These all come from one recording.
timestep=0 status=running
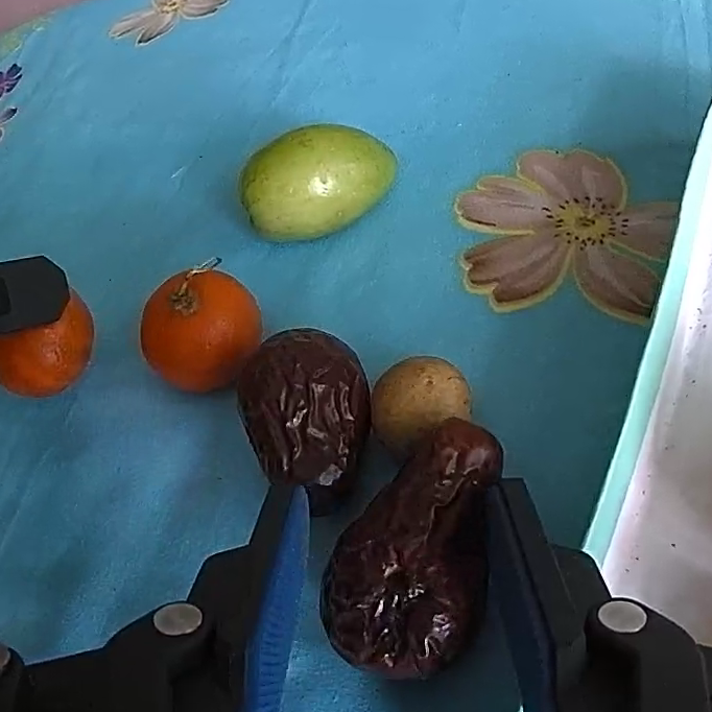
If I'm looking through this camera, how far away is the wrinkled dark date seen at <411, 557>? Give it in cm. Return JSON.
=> {"value_cm": 11.6}
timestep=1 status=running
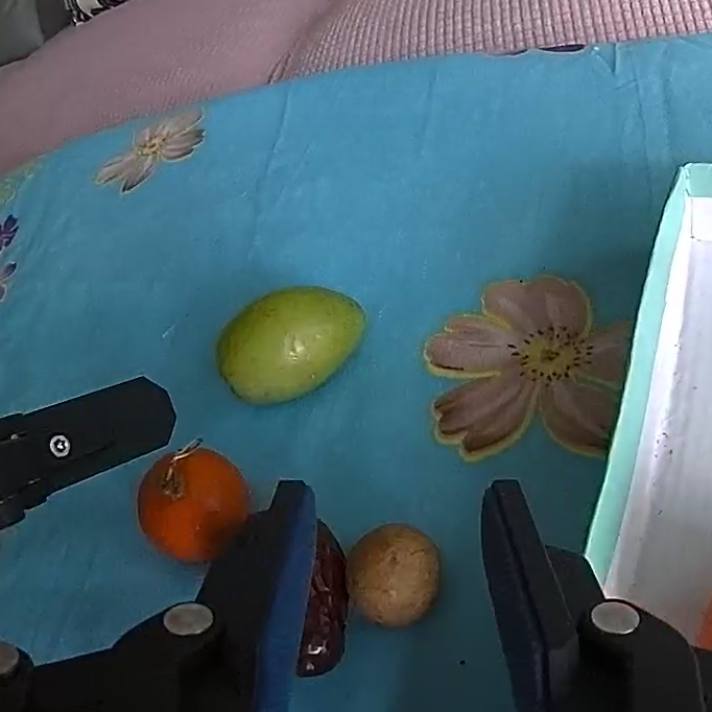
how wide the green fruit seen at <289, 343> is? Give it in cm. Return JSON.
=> {"value_cm": 5.0}
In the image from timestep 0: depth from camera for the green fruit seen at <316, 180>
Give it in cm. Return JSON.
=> {"value_cm": 19.3}
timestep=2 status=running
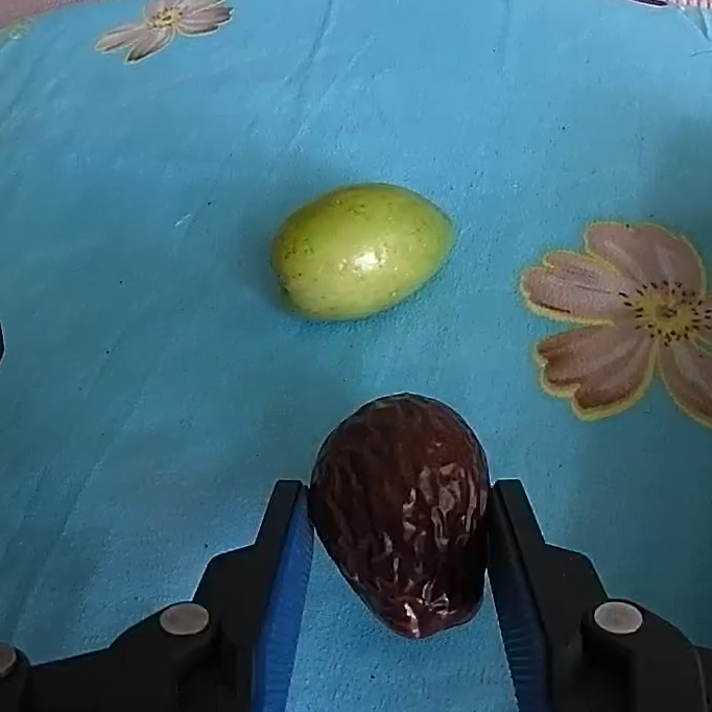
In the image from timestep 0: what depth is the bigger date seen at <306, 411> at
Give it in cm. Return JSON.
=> {"value_cm": 14.2}
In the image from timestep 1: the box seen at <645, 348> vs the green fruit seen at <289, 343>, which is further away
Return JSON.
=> {"value": "green fruit"}
